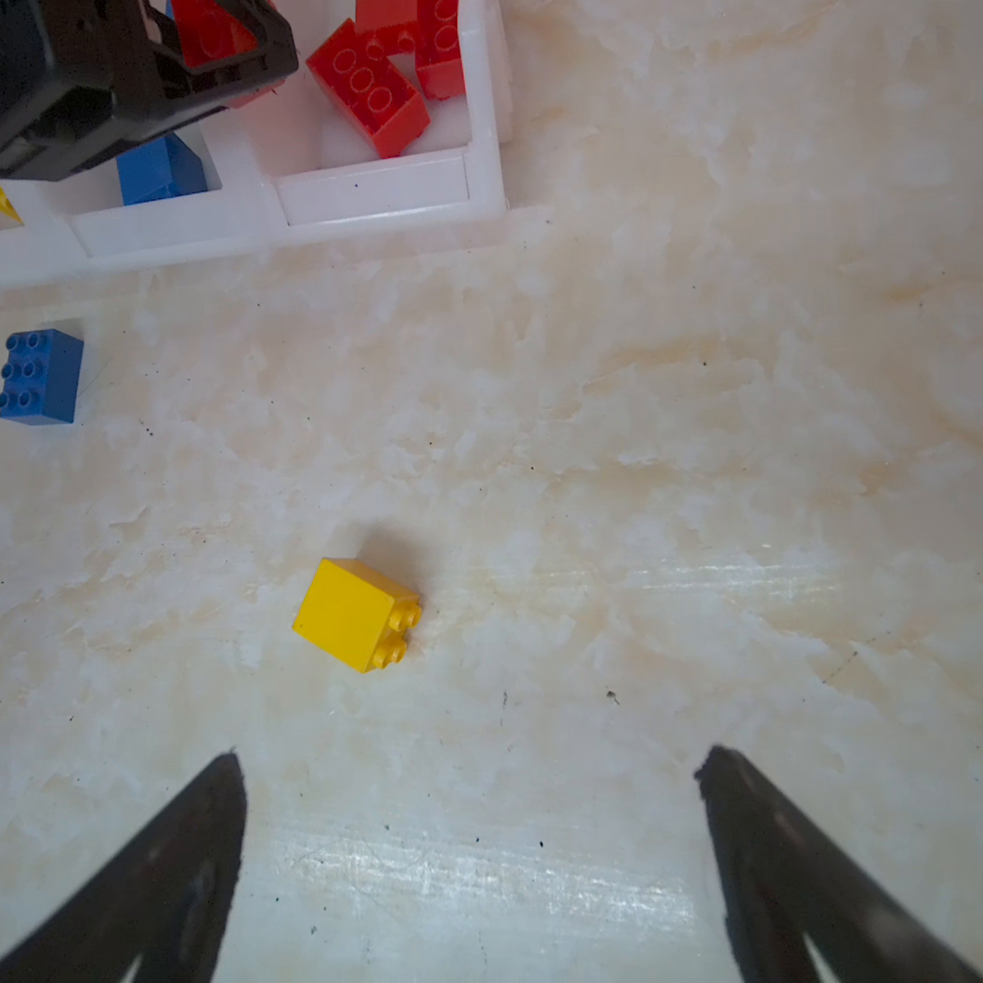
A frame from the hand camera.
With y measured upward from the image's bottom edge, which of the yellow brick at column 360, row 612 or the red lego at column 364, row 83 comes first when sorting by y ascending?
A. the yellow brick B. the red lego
A
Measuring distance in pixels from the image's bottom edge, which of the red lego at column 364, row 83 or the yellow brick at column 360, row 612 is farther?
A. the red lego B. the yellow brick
A
